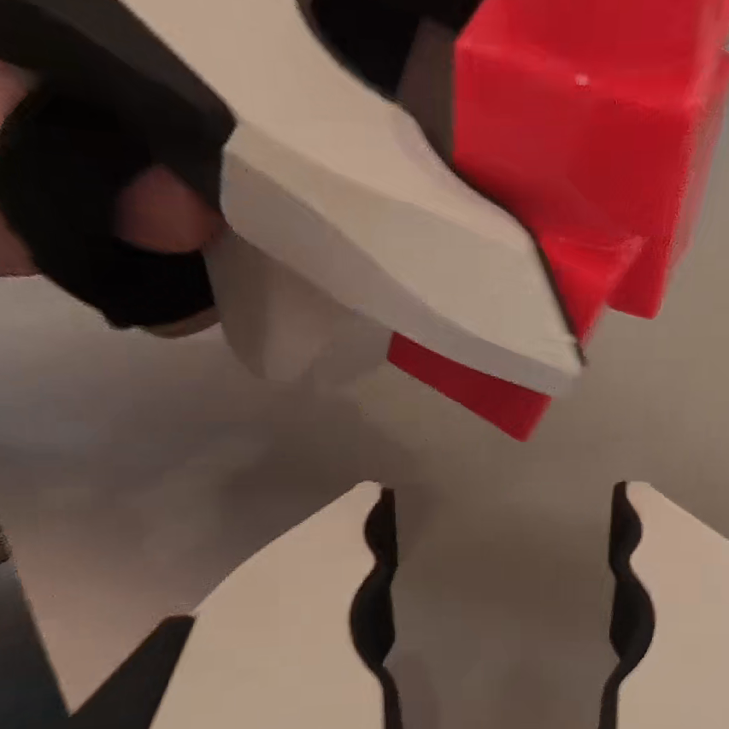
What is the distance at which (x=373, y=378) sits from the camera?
29.0 centimetres

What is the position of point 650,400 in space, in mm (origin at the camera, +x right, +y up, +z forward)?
(119, -14, 273)

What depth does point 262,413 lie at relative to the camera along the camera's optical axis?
0.279m

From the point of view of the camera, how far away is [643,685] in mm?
70

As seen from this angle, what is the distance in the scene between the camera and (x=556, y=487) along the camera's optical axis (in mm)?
246

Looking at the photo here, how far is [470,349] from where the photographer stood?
0.107 m

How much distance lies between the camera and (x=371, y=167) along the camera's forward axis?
0.104 m

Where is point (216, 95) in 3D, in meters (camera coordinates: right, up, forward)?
(-0.016, 0.031, 0.103)

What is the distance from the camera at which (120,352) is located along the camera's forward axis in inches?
12.02

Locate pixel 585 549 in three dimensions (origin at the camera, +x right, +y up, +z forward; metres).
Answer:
(0.078, -0.064, 0.226)

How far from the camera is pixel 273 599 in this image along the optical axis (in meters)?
0.094

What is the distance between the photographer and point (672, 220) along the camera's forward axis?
101 millimetres
